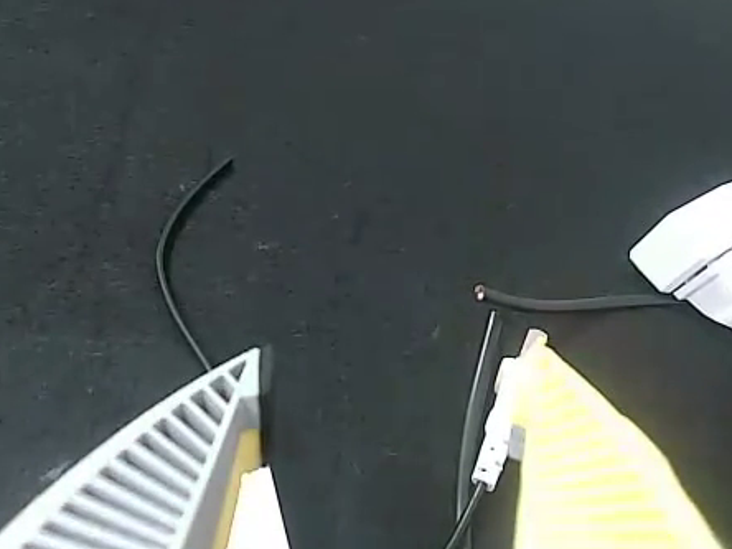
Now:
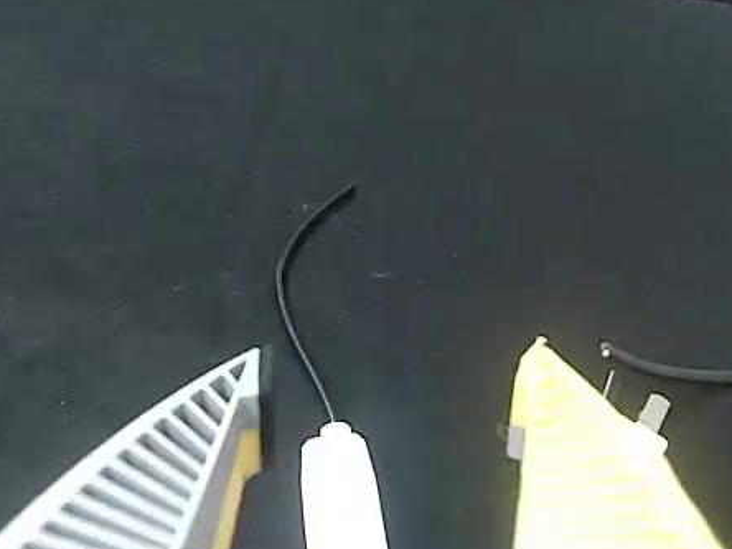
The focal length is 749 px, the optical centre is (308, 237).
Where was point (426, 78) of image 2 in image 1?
[296, 44]
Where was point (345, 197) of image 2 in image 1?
[223, 172]
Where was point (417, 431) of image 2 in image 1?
[312, 395]
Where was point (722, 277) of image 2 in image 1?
[594, 209]
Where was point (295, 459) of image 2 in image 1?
hidden
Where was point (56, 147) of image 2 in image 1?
out of view
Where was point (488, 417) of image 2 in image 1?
[381, 373]
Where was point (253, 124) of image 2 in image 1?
[122, 108]
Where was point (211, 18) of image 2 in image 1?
[70, 3]
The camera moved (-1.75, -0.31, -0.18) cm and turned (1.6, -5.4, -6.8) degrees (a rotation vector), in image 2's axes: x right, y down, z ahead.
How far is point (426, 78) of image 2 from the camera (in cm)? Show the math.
Match in image 1: (296, 44)
Lens distortion: small
Corrected for the turn = (296, 44) rotated by (-1.6, 5.4, 6.8) degrees = (388, 69)
Disparity in x = 388 - 426 = -38 px
Pixels from centre = 388 - 308 = 80 px
Depth = (focal length * move right - pixels from centre * move ahead) / disparity = (749 * (-1.75) - 80 * (-0.18)) / (-38) = (-1310.75 - (-14.4)) / (-38) = -1296.35 / (-38) = 34.1 cm
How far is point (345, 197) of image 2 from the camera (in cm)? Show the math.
Match in image 1: (223, 172)
Lens distortion: small
Corrected for the turn = (223, 172) rotated by (-1.6, 5.4, 6.8) degrees = (301, 188)
Disparity in x = 301 - 345 = -44 px
Pixels from centre = 301 - 308 = -7 px
Depth = (focal length * move right - pixels from centre * move ahead) / disparity = (749 * (-1.75) - (-7) * (-0.18)) / (-44) = (-1310.75 - 1.26) / (-44) = -1312.01 / (-44) = 29.8 cm
